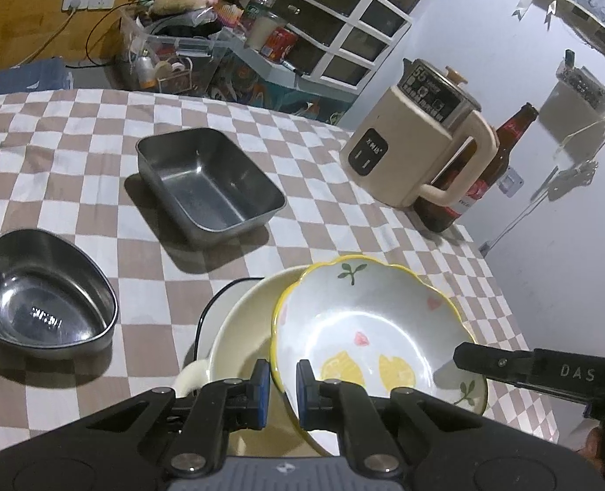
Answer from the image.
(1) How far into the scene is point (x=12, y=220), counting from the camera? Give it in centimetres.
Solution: Depth: 20.0cm.
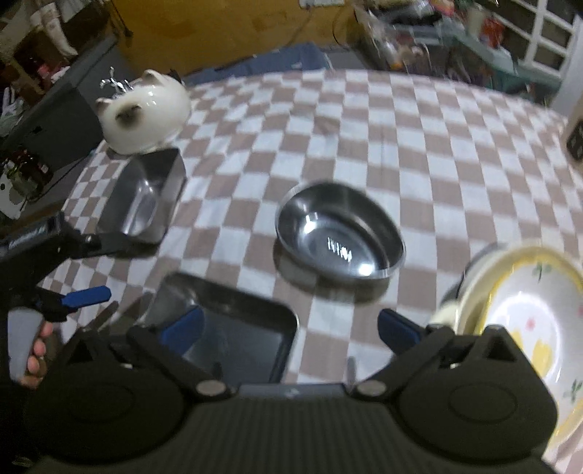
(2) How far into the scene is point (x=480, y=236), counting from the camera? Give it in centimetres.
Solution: Depth: 23.2cm.
